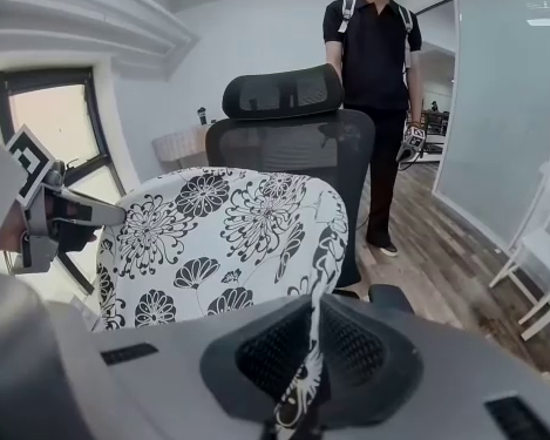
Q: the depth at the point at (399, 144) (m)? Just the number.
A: 0.69
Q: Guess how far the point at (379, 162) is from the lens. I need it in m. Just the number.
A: 0.79
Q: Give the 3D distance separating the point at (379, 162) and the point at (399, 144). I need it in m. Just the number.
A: 0.14
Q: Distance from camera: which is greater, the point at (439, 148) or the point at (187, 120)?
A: point at (439, 148)
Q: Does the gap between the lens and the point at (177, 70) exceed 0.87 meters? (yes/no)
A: Yes
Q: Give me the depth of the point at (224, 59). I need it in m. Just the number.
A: 1.65
